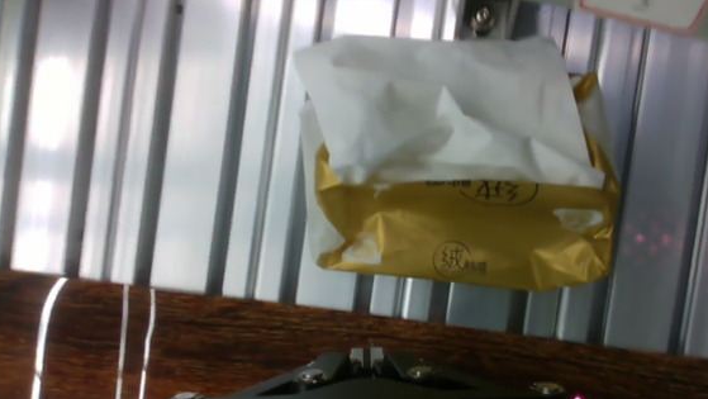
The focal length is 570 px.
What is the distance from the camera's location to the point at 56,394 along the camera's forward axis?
320 mm

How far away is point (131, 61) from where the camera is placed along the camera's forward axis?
0.312 m

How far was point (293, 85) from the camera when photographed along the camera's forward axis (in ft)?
0.990

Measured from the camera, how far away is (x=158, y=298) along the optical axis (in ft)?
1.022

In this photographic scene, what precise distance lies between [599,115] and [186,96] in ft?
0.676

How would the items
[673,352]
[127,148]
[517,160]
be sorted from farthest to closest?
[127,148], [673,352], [517,160]

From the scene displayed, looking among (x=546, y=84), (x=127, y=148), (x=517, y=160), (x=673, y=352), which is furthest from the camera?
(x=127, y=148)

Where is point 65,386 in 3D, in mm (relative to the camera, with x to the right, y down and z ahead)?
(-157, 102, 319)

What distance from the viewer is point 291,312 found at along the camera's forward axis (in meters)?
0.304

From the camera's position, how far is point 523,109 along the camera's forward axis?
245mm

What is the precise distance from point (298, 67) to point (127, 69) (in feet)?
0.363

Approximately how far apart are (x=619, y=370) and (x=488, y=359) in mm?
66

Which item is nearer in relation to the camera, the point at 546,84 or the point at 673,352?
the point at 546,84

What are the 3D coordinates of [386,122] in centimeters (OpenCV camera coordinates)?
(1.4, -3.2, 23.4)

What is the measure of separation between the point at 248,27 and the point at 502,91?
5.47 inches

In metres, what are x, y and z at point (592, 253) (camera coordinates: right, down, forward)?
(0.101, 0.023, 0.239)

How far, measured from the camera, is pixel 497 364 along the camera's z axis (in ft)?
0.956

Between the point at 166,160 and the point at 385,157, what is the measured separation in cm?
13.8

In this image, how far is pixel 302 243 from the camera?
30.3 cm

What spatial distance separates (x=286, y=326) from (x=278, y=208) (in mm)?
62

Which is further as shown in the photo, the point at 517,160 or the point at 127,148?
the point at 127,148

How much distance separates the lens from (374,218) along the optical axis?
0.266m

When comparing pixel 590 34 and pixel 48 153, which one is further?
pixel 48 153
